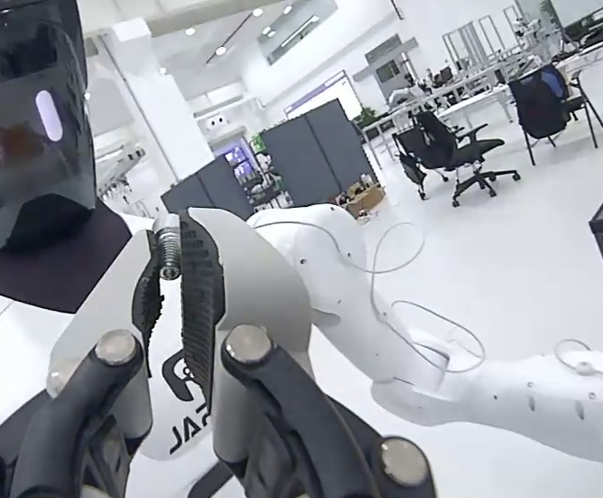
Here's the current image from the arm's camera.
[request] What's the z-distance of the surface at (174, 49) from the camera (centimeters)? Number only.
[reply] 567
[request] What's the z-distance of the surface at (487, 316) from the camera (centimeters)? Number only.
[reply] 244
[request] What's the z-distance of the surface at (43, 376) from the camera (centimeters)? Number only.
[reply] 26
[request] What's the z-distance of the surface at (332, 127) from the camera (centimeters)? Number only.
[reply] 409
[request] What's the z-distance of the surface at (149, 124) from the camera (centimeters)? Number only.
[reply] 432
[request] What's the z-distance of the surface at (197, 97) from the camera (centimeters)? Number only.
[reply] 603
